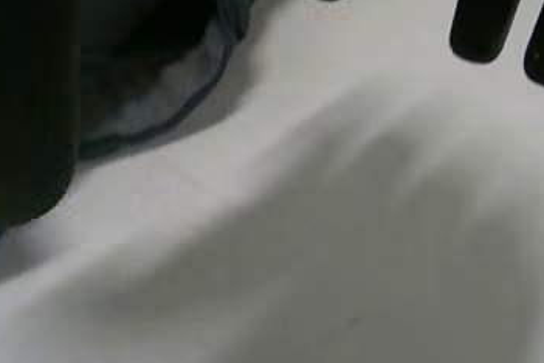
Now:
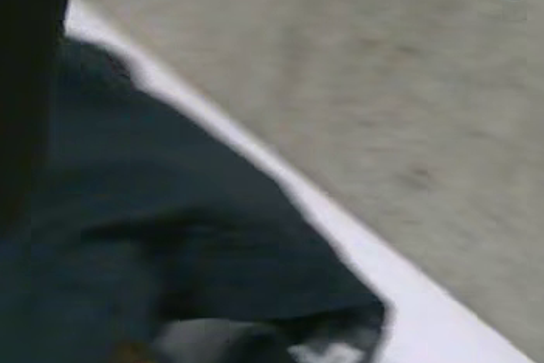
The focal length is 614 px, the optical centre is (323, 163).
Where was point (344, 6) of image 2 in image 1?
out of view
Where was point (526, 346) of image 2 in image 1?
out of view
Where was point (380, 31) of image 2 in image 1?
out of view
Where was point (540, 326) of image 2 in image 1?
out of view
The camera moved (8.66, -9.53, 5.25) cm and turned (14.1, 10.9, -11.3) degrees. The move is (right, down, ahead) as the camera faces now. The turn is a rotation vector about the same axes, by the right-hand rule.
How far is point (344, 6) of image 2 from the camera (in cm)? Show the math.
Match in image 1: out of view, so can't triangulate
Depth by eye ≈ 60.4 cm
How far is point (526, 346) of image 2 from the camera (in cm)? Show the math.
Match in image 1: out of view, so can't triangulate
Depth by eye ≈ 55.7 cm
